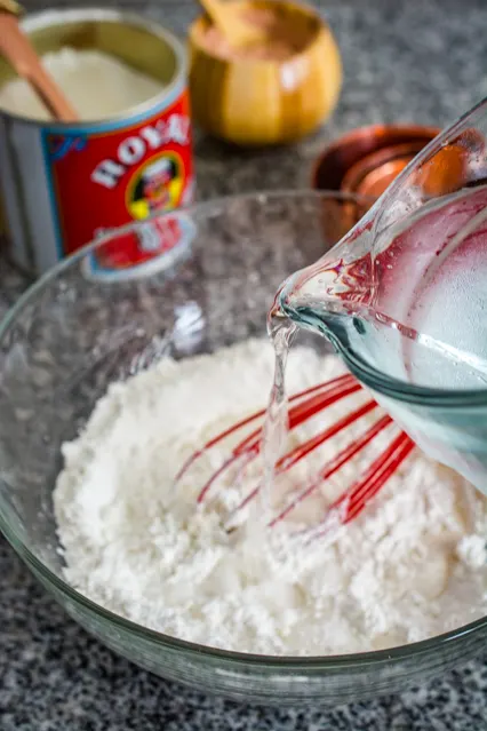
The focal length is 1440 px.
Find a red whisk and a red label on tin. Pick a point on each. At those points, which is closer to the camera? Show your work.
Red whisk: at (306, 447), depth ≈ 68.1 cm
Red label on tin: at (120, 179), depth ≈ 75.8 cm
Comparison: 68.1 < 75.8
Closer to the camera: red whisk
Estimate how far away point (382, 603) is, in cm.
63.6
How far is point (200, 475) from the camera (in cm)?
68.7
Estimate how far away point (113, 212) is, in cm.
77.2
